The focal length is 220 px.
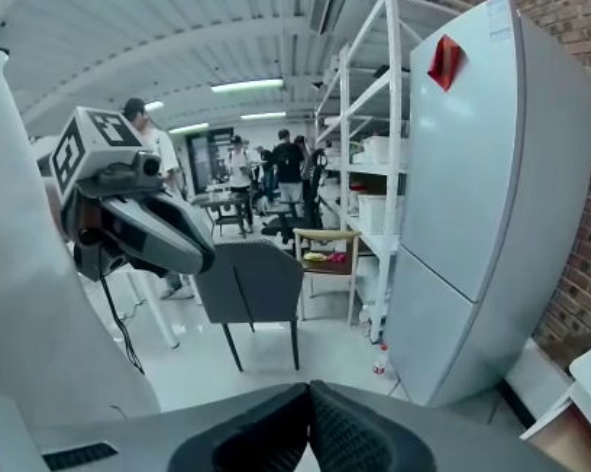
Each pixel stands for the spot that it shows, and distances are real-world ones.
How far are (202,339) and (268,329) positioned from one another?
52.5 cm

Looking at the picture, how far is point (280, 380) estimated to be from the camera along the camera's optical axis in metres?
1.14

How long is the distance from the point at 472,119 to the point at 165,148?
228.3 centimetres

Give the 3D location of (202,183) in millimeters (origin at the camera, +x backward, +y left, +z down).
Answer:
(-6203, 2704, -1583)

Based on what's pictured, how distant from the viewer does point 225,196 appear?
348.0cm

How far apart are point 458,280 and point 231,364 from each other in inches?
53.98

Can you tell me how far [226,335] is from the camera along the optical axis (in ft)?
3.59

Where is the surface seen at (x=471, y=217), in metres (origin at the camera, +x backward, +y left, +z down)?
(-0.602, -0.568, -0.077)

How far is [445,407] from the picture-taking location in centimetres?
83.2

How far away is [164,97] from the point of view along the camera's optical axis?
4.51 meters

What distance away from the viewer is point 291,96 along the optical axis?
5.53 metres

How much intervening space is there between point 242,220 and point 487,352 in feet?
10.87

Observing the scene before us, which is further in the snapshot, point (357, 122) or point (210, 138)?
point (210, 138)

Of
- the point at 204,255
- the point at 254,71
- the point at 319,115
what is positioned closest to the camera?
the point at 204,255

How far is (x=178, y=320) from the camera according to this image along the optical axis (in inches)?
67.35

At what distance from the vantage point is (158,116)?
5.34 m

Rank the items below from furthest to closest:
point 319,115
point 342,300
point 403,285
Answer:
point 319,115
point 342,300
point 403,285

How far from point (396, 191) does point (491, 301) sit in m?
0.68

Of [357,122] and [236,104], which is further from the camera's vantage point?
[236,104]

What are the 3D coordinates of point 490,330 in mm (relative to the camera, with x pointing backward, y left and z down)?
(-625, -763, 343)

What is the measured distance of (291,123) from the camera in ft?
19.58

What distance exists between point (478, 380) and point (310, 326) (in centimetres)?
117.8

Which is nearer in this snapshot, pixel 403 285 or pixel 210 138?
pixel 403 285
